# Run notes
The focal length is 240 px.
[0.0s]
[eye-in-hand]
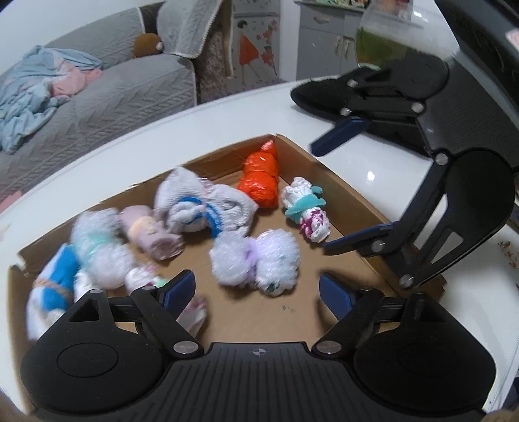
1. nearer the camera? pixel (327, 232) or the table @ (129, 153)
Pixel (327, 232)
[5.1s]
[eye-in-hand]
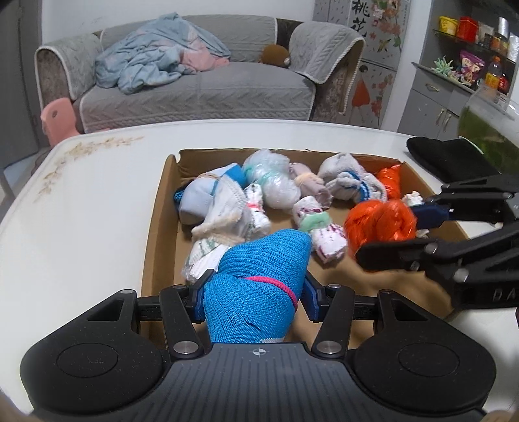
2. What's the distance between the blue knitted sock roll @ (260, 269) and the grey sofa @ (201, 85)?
~109.6 cm
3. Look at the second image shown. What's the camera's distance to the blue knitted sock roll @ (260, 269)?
~12.1 cm
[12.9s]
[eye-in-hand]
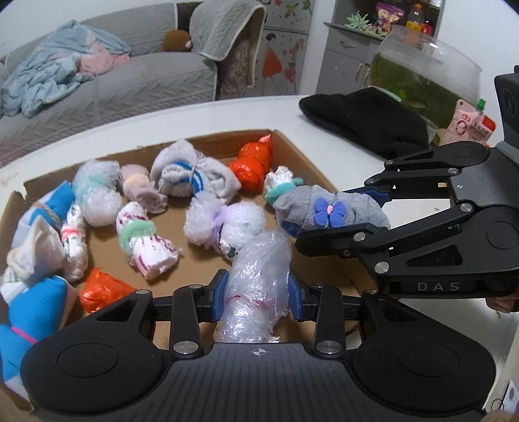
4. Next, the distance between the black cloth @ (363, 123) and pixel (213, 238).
~31.2 cm
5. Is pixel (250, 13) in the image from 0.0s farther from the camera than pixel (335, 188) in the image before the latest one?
Yes
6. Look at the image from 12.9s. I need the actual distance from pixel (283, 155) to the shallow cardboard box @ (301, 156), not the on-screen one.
~2.9 cm
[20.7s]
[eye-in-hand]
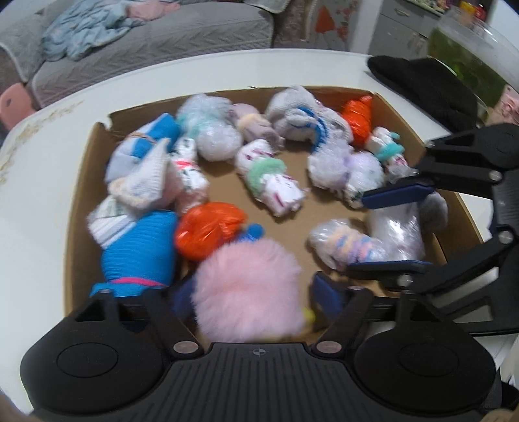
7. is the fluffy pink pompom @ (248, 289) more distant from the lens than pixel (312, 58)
No
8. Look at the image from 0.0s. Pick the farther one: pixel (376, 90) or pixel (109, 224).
Pixel (109, 224)
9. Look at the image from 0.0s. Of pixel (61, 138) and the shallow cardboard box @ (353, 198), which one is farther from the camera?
Pixel (61, 138)
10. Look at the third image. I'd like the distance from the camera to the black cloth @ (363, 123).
~34.6 cm
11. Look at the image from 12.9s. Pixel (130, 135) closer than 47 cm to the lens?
Yes
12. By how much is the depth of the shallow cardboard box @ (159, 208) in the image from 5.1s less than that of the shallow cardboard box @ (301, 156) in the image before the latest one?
4.3 cm
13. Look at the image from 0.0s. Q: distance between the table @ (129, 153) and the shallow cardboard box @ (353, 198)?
~31.1 cm
